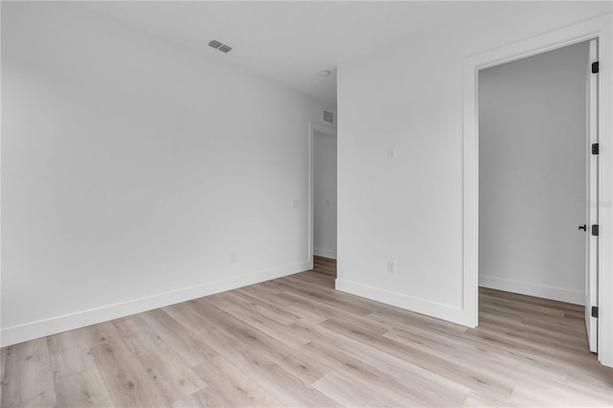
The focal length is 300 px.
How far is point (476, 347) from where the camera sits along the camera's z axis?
2.26 meters

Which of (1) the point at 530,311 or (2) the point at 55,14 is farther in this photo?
(1) the point at 530,311

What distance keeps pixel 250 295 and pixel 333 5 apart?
10.2 feet

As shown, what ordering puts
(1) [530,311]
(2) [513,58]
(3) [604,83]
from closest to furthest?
(3) [604,83], (2) [513,58], (1) [530,311]

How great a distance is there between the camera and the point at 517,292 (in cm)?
352

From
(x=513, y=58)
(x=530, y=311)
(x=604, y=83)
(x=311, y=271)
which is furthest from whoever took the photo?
(x=311, y=271)

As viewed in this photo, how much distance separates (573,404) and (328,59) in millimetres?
3689

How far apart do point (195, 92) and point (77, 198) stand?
167 centimetres

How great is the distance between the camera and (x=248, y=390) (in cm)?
177

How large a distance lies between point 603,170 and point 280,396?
2588 mm

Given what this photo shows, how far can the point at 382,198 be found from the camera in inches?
130

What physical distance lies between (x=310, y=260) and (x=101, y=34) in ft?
12.5

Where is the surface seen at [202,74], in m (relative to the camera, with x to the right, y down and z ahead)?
(-1.23, -1.53, 3.50)

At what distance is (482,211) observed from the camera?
3.81m

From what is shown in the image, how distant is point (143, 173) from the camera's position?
3.03 meters

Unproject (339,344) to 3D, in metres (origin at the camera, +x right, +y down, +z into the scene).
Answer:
(0.26, 1.10, 2.32)

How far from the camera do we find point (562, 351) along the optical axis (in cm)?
219

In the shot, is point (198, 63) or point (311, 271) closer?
point (198, 63)

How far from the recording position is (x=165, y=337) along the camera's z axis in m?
2.44

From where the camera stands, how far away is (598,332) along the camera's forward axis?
2078 millimetres

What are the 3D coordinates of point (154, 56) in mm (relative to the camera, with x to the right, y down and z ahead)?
(-1598, -1558, 3113)

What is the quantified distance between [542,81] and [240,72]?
141 inches

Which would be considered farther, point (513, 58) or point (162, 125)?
point (162, 125)
